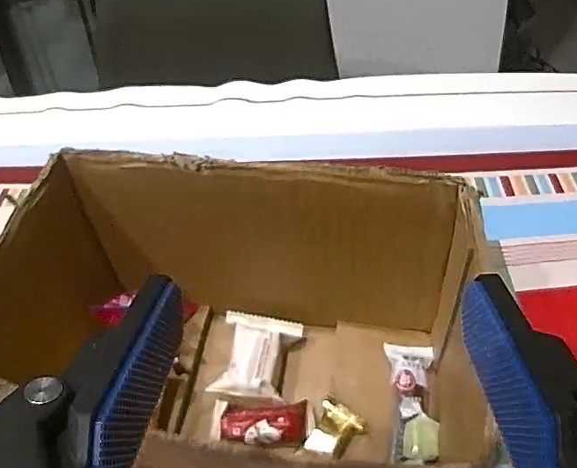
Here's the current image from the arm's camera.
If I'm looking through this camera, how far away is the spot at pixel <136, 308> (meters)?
Approximately 0.105 m.
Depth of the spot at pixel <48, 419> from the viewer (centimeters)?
7.6 cm or so.
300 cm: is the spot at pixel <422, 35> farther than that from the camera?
No
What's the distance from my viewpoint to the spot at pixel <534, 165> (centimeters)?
46.9 cm from the camera.
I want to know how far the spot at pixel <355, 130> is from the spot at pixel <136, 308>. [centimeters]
~44.8 cm
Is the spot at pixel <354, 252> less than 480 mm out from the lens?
Yes
